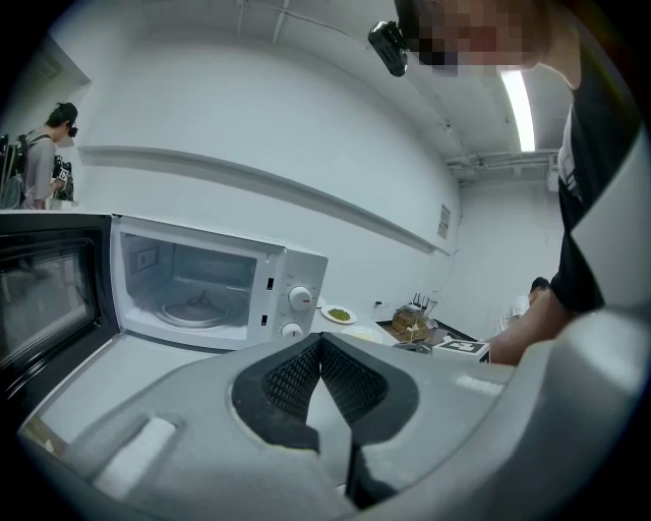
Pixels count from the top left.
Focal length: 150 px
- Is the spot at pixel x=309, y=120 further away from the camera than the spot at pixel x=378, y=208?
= no
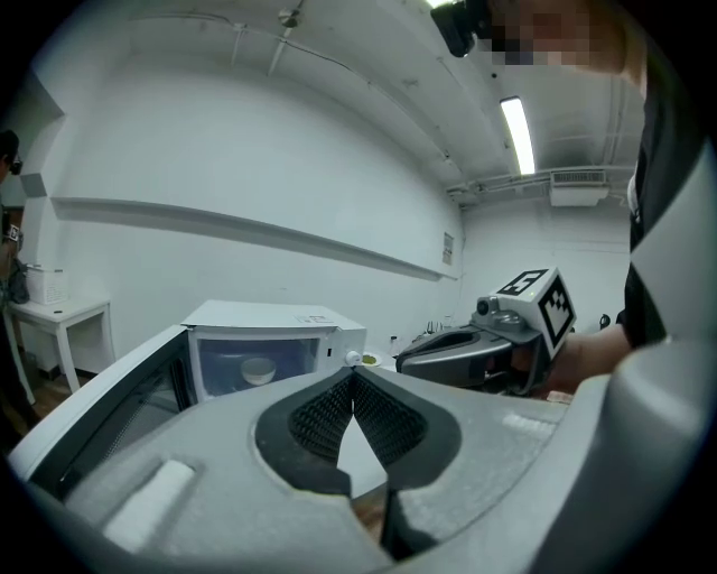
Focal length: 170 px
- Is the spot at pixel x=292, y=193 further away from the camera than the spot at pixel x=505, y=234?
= no
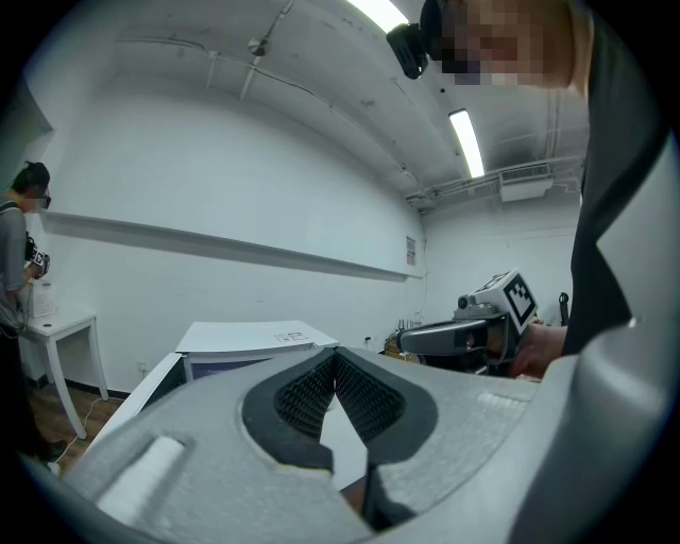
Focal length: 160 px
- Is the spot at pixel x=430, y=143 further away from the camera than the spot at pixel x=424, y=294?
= no
